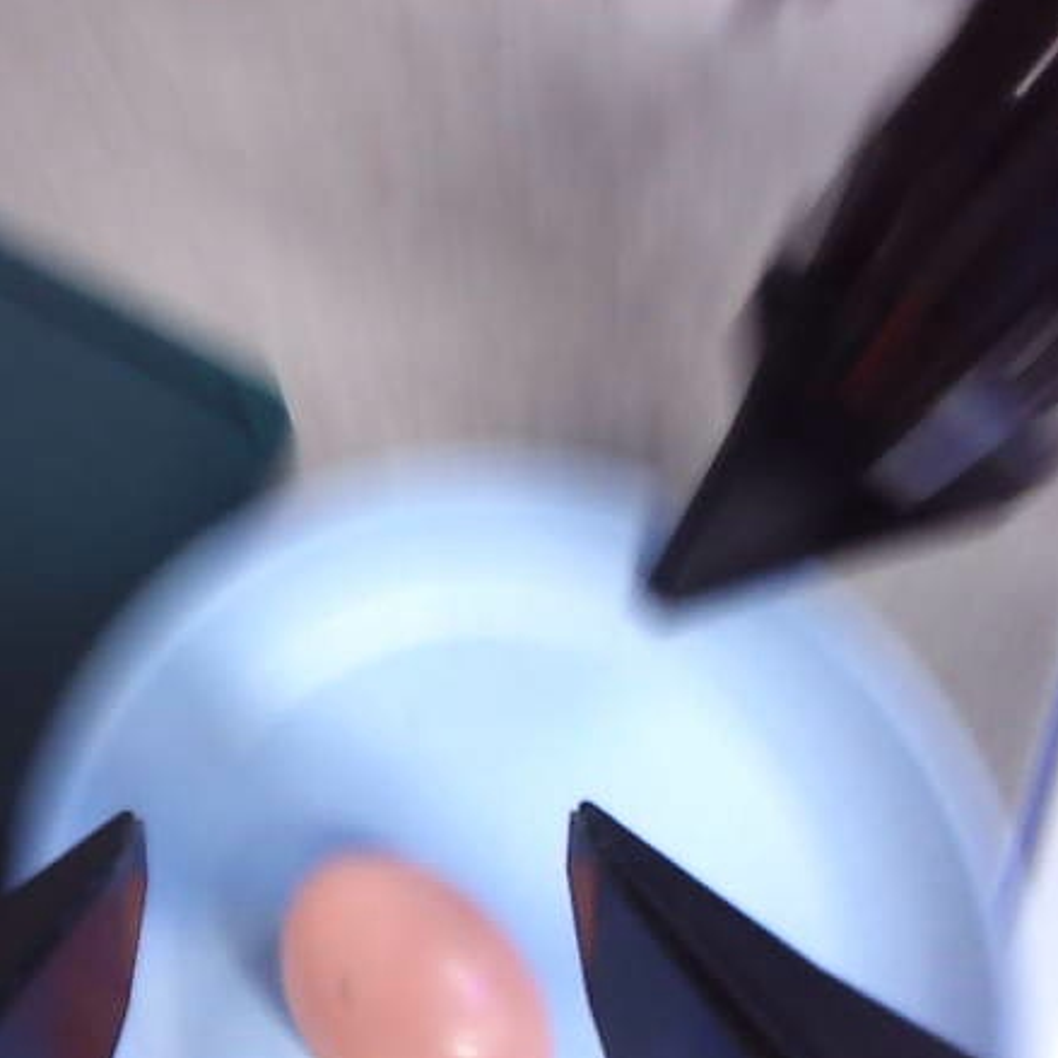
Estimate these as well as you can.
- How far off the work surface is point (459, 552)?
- Around 16 mm
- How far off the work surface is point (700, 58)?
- Around 0 mm
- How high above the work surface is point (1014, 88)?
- Around 162 mm
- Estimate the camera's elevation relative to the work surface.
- Around 274 mm
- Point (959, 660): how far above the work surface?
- Around 0 mm
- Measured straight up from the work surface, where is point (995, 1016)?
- Around 27 mm
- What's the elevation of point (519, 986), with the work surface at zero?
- Around 41 mm
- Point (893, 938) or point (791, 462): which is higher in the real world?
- Point (791, 462)
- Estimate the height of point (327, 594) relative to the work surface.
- Around 15 mm
